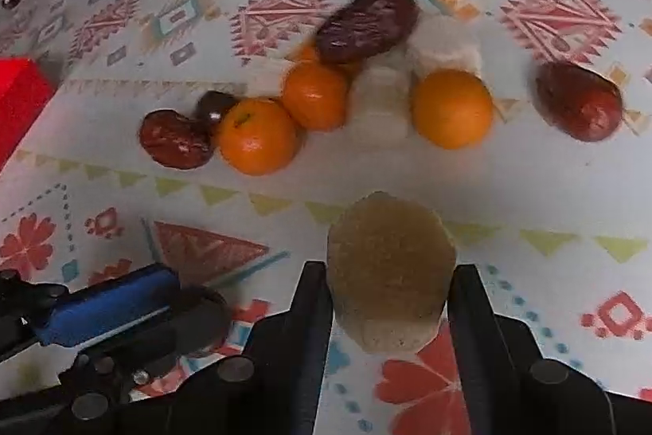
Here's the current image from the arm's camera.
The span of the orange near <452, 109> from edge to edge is 3.4 cm.
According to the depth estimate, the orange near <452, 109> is 19.9 cm from the camera.
